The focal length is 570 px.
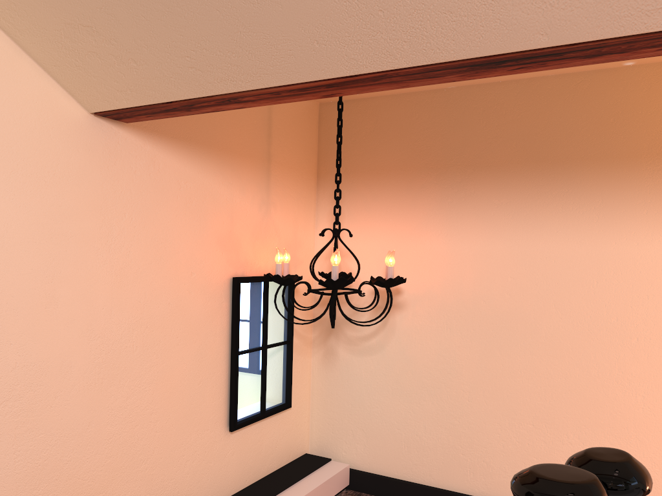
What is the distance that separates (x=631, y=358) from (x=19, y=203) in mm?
2179

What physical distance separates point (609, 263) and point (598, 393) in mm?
523

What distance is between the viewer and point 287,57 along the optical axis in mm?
1302

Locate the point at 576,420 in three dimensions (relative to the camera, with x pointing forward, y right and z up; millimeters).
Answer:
(2336, 1000, -609)

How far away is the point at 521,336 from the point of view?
242 cm

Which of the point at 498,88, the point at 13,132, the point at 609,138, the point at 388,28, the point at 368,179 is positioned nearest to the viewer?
the point at 388,28

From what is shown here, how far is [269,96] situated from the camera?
147cm

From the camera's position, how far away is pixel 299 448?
2.88 meters

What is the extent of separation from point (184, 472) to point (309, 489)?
619mm

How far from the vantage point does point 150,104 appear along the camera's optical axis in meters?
1.59

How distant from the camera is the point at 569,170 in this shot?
2.32 m

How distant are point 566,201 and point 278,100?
4.52 feet

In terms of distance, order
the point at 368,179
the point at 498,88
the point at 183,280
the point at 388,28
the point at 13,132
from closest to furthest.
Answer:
the point at 388,28 < the point at 13,132 < the point at 183,280 < the point at 498,88 < the point at 368,179

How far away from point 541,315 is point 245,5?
1745mm

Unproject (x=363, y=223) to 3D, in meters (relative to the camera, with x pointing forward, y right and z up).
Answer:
(2.76, 0.16, 0.23)

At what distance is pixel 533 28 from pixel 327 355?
6.72 ft

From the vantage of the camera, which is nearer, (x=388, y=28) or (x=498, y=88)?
(x=388, y=28)

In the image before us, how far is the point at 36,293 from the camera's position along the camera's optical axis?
1.58m

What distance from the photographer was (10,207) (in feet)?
4.93

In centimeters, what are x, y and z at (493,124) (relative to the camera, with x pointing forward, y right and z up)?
(247, 70, 63)

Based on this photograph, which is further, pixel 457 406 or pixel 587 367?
pixel 457 406

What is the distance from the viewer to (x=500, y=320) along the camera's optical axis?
2462 millimetres

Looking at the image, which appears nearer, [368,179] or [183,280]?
[183,280]
